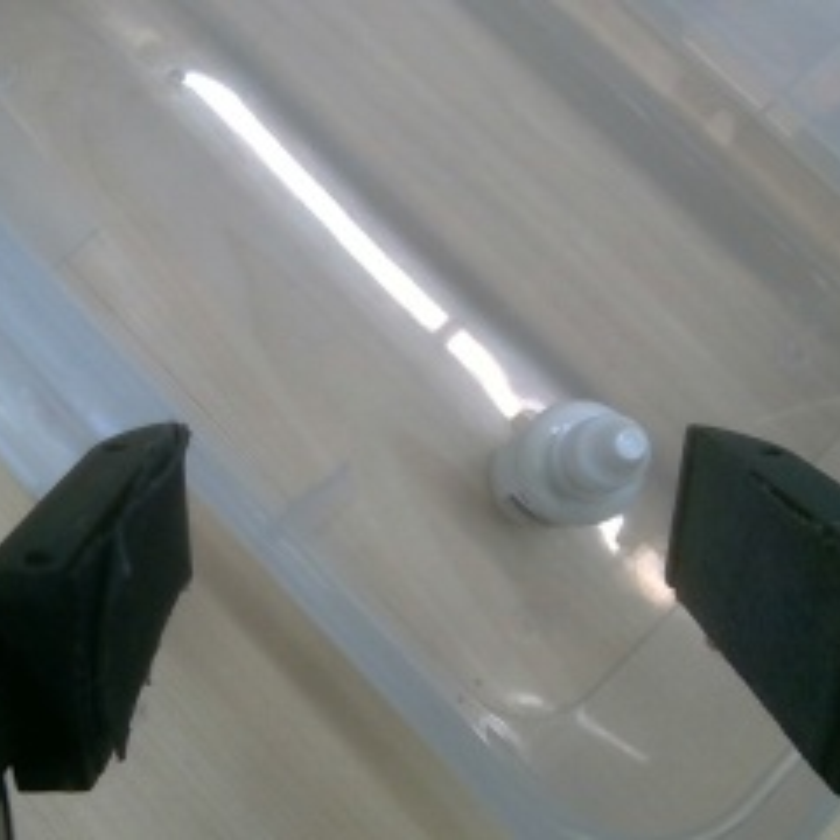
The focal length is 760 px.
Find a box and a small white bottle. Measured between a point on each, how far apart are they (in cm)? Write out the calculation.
Box: at (330, 229), depth: about 24.8 cm
Small white bottle: at (568, 467), depth: about 16.9 cm
Difference across the image: about 9.2 cm
Depth difference = 24.8 - 16.9 = 7.9 cm
Distance = sqrt(difference across the image^2 + depth difference^2) = sqrt(9.2^2 + 7.9^2) = 12.1 cm
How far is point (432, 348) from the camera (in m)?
0.242
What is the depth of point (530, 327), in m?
0.243
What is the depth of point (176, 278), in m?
0.246
